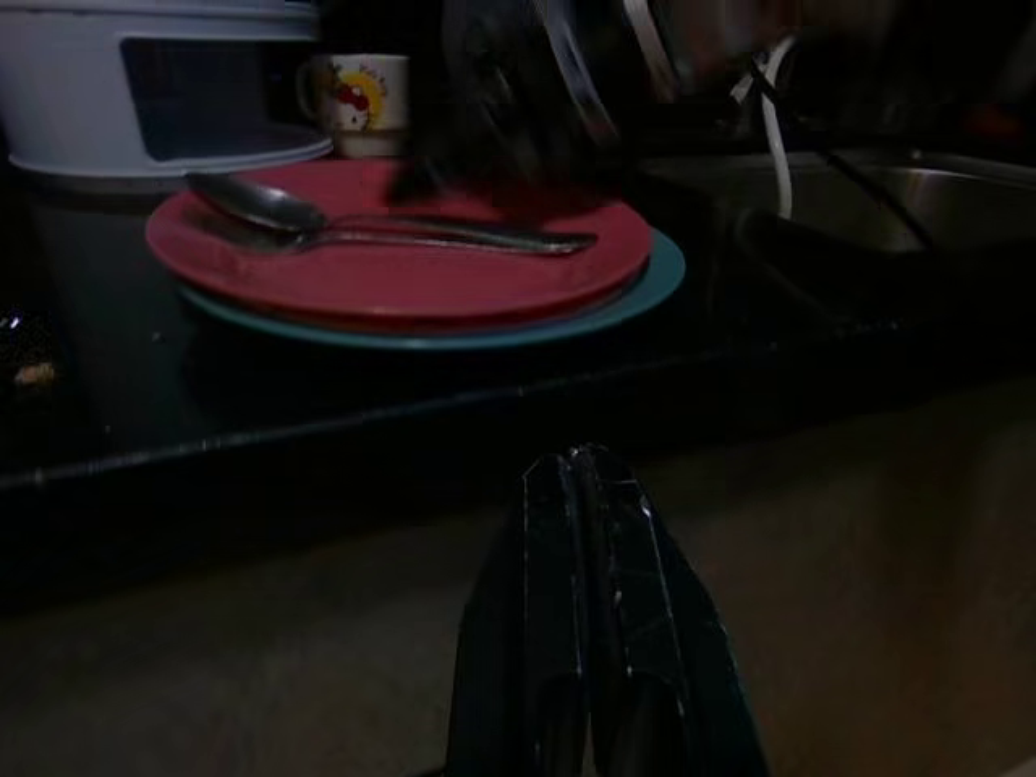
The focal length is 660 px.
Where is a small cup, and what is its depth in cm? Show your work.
Location: (355, 101)
Edges: (319, 105), (408, 105)
Size in pixels = 408 - 319 = 89 px
Physical size ≈ 7.6 cm
Depth = focal length · physical size / size in pixels = 660 · 7.6 / 89 = 56.4 cm
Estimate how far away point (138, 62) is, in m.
0.424
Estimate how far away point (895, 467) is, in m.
0.379
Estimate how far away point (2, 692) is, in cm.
22.2
